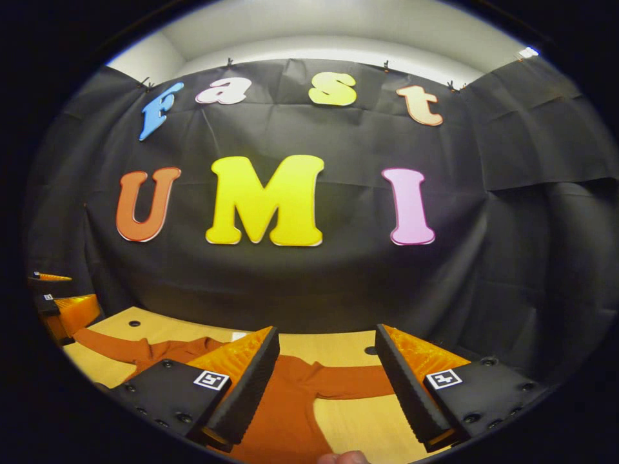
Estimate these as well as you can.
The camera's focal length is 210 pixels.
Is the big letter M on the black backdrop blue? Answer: No, it's yellow.
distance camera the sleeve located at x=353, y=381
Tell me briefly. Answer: The sleeve located at x=353, y=381 sits about 36.9 cm away.
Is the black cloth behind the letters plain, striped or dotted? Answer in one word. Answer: Plain
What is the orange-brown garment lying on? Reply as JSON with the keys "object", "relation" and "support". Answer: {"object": "orange-brown garment", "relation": "on", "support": "wooden table"}
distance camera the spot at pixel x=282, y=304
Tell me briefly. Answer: Maybe 62.3 cm.
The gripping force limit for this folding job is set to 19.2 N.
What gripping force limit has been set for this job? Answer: The gripping force limit is 19.2 N.
